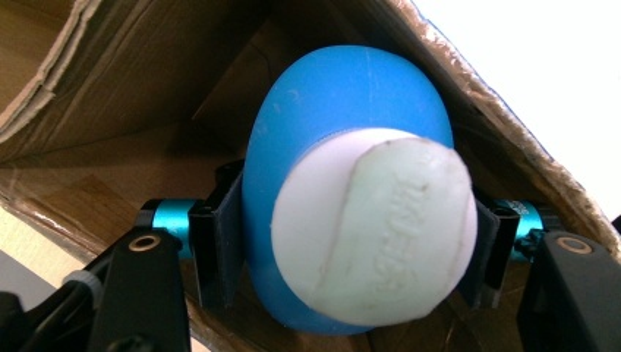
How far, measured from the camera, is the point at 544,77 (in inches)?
8.97

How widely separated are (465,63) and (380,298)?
5.4 cm

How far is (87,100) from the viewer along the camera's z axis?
3.48 inches

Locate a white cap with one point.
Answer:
(371, 226)

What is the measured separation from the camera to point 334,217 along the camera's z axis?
6.1 cm

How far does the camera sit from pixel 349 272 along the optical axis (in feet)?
0.21

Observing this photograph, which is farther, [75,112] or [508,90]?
[508,90]

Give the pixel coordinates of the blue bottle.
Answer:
(344,138)

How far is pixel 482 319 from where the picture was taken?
100mm

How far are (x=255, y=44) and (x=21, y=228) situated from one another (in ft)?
0.84

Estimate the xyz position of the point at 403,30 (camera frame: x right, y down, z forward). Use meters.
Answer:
(0.022, -0.034, 0.074)

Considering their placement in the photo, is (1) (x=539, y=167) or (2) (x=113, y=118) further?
(2) (x=113, y=118)

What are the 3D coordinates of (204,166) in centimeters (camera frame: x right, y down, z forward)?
(-5.9, -0.5, 17.6)

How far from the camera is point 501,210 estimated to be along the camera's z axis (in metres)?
0.08

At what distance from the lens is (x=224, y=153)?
8.62 inches

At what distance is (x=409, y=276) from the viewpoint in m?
0.06

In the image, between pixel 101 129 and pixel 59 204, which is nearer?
pixel 59 204

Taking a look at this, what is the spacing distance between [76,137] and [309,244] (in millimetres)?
85

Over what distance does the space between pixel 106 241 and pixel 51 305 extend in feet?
0.05
